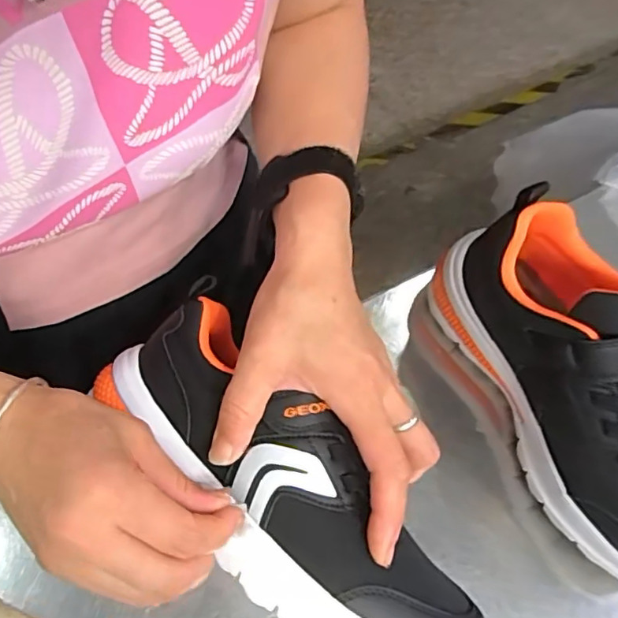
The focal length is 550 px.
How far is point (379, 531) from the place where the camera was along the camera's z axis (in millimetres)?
280

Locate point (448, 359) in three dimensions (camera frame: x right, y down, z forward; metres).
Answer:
(0.099, 0.040, 0.468)

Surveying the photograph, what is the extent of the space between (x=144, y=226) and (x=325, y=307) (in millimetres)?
161

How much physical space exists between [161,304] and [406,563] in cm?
23.9

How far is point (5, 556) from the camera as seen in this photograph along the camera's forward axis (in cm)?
31.3

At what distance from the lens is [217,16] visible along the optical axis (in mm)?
272

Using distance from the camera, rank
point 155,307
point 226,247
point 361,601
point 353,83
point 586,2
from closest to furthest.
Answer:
1. point 361,601
2. point 353,83
3. point 155,307
4. point 226,247
5. point 586,2

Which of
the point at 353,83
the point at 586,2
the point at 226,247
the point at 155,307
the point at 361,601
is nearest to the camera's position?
the point at 361,601

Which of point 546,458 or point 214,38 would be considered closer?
point 214,38

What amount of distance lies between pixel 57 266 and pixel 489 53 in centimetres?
187.9

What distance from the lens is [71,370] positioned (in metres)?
0.400

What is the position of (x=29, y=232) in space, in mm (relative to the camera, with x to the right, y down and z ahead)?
(-158, -43, 285)

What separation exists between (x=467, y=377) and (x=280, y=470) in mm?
217

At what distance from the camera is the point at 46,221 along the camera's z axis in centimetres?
28.8

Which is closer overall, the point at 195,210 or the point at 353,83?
the point at 353,83

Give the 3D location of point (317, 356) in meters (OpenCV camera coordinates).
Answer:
(0.000, 0.025, 0.288)

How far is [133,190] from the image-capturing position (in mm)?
319

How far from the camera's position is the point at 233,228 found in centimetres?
46.6

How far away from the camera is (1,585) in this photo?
0.305 metres

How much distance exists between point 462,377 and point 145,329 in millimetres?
246

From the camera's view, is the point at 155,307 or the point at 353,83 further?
the point at 155,307

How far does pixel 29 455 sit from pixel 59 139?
15.1cm

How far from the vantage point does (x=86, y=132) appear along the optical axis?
0.261 metres
